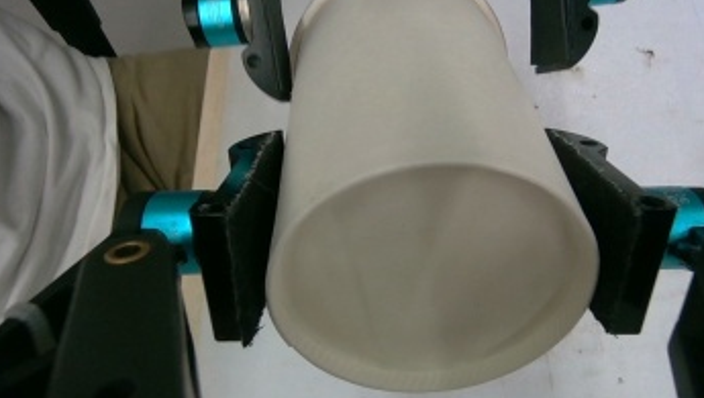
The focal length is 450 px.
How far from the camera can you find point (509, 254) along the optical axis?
76 mm

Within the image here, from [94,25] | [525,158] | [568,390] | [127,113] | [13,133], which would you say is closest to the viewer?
[525,158]

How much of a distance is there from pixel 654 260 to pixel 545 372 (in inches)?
6.12

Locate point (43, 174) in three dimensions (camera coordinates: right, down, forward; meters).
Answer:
(-0.191, -0.015, 0.285)

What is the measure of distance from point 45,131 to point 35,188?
0.04 metres

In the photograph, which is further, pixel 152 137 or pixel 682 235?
pixel 152 137

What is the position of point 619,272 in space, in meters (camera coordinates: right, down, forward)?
(0.047, 0.013, 0.075)

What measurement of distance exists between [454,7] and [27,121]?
0.30m

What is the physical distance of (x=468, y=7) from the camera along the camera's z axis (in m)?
0.10

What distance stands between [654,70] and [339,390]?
258 mm

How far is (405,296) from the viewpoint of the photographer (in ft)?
0.27

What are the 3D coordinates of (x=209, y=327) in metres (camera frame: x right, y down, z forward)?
(-0.067, 0.060, 0.214)

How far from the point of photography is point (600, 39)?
0.871 feet

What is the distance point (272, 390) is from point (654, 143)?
242 millimetres

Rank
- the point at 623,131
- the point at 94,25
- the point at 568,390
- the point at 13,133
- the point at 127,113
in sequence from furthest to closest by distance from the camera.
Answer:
1. the point at 94,25
2. the point at 127,113
3. the point at 13,133
4. the point at 623,131
5. the point at 568,390

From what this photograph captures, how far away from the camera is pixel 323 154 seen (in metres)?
0.08

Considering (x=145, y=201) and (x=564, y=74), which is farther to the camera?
(x=564, y=74)

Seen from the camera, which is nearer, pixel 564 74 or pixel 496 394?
pixel 496 394

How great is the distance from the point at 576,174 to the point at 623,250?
0.02m

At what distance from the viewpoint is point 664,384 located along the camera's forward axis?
201 millimetres

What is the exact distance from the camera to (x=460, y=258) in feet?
0.25

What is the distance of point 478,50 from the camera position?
9.2 cm

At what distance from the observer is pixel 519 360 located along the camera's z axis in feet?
0.29
